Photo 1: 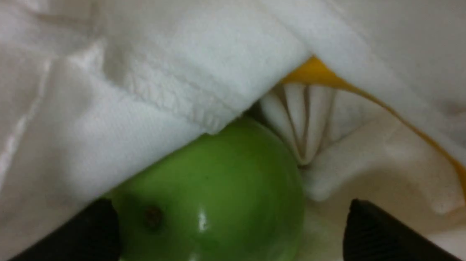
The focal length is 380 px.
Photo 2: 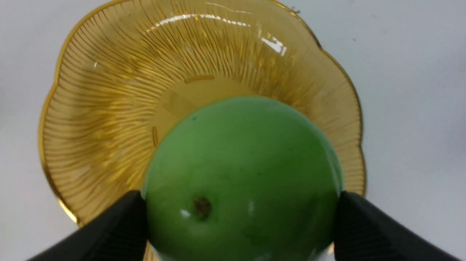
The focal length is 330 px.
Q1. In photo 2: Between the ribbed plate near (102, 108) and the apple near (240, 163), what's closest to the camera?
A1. The apple

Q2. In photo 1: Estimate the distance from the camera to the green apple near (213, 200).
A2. About 10.6 cm

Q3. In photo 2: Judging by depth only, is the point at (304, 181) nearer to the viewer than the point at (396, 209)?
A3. Yes

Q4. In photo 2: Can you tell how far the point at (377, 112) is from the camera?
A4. About 35.0 cm

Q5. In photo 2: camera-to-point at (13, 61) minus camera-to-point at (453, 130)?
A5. About -11.6 cm

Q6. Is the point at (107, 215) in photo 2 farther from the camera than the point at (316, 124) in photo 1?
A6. No

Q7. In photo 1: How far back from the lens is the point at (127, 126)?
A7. About 10.2 cm

